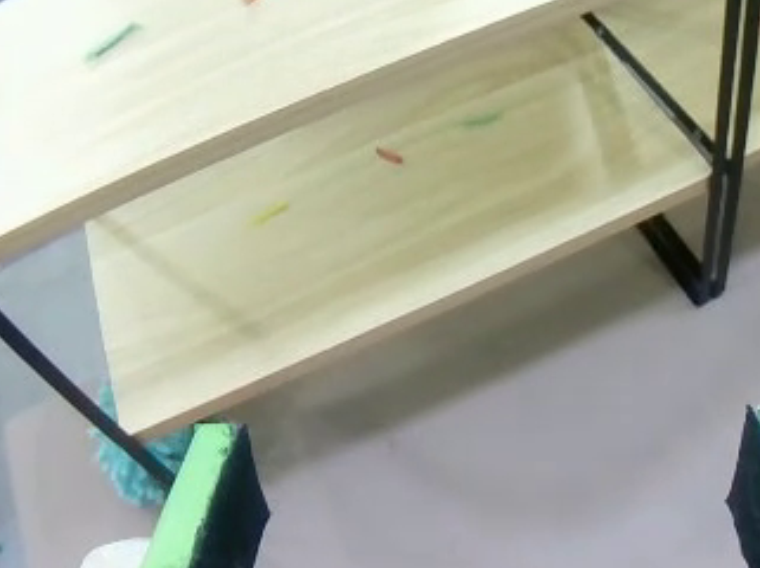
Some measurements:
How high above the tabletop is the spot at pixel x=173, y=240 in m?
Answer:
0.158 m.
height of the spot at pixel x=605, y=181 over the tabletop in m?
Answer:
0.157 m.
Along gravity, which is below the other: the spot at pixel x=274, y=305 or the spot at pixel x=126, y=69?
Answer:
The spot at pixel x=274, y=305.
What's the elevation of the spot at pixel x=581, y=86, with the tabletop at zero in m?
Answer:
0.154 m.
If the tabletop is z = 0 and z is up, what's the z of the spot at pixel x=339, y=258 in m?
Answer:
0.157 m.
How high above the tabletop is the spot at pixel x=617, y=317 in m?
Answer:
0.000 m.
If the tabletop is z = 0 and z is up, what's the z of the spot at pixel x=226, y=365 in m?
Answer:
0.158 m.
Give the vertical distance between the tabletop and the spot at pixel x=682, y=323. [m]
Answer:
0.000 m.
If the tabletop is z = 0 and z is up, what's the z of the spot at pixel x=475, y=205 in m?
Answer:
0.156 m.
